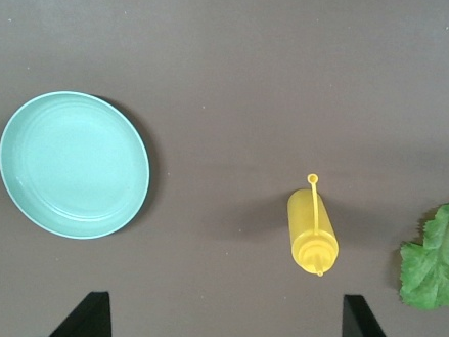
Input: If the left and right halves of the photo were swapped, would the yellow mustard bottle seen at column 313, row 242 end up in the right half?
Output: no
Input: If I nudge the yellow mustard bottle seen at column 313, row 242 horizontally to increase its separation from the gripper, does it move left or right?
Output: right
